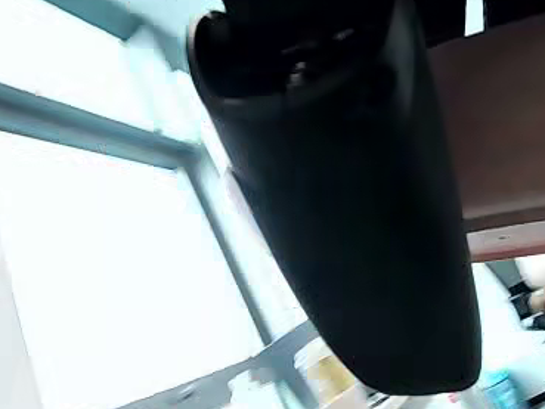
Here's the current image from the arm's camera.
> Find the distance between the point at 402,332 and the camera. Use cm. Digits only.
7.1
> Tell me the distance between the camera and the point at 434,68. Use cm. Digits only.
6.7
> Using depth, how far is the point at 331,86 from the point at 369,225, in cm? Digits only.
1.9
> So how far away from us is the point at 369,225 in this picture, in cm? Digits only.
5.8
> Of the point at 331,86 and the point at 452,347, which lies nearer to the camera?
point at 331,86
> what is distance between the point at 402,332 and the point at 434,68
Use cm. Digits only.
4.2
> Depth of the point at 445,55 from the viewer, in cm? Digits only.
6.6
